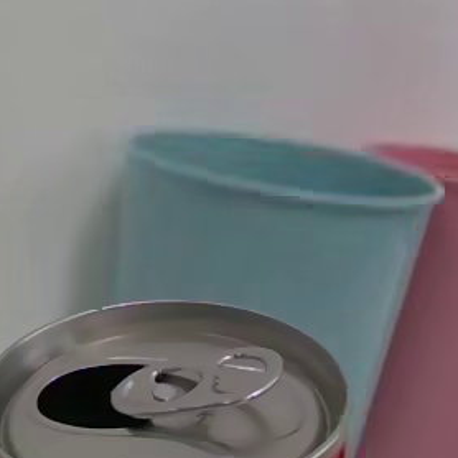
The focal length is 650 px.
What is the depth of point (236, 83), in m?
0.404
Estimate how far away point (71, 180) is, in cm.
38.4
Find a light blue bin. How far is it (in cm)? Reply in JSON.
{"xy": [338, 249], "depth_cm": 27.6}
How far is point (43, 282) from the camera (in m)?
0.402
